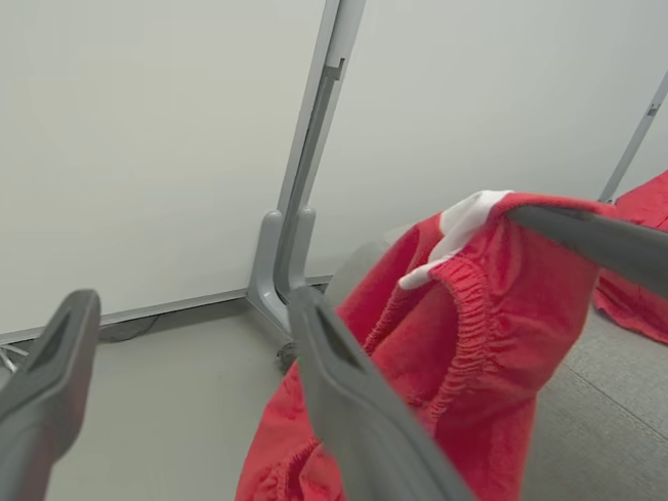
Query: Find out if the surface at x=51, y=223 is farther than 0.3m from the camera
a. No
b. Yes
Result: b. Yes
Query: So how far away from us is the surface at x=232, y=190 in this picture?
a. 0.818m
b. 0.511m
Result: a. 0.818m
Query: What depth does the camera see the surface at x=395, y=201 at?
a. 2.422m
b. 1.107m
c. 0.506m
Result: b. 1.107m
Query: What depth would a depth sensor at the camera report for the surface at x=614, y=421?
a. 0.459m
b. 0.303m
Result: a. 0.459m
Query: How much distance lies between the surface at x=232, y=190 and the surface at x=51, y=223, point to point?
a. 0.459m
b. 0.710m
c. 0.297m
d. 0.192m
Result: c. 0.297m
